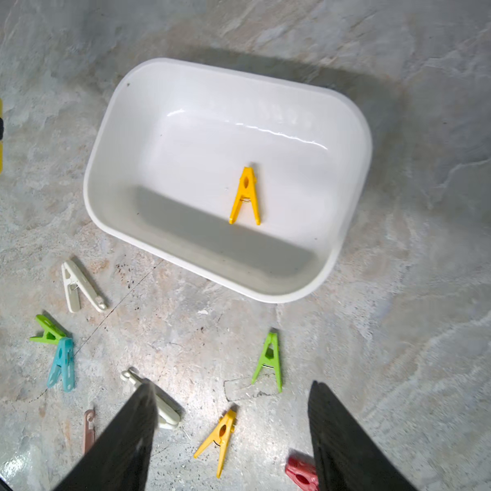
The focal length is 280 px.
- Which is it in the photo: is the red clothespin near [299, 471] to the left or to the right of the yellow clothespin near [220, 435]? Return JSON.
- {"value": "right"}
- Quick check: if the gripper pushes 7cm straight ahead, do the fingertips stop short of the yellow clothespin near [220, 435]? Return JSON.
- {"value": true}
- Horizontally in the image, is the white clothespin near [73, 277] on the left or the right of the yellow clothespin near [220, 435]? Return JSON.
- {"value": "left"}
